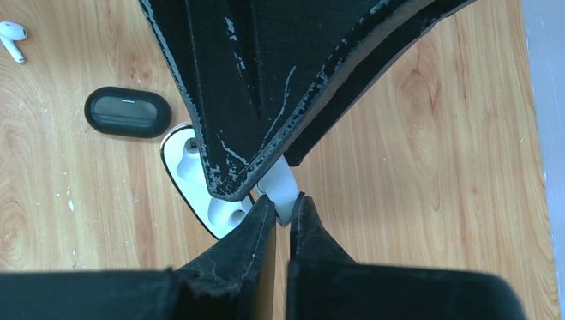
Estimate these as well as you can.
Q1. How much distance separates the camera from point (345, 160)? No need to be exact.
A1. 14 inches

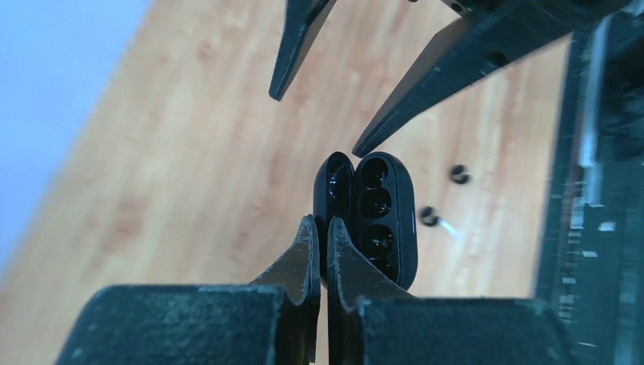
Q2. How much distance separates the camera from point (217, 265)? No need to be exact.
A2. 18 inches

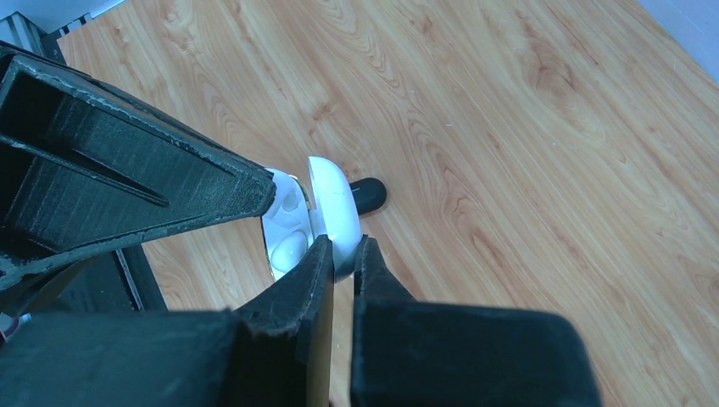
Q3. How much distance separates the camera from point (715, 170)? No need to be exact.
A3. 16 inches

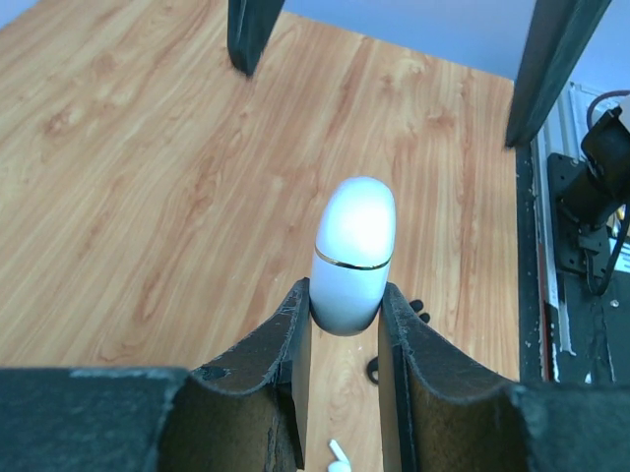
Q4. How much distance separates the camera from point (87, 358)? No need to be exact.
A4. 15 inches

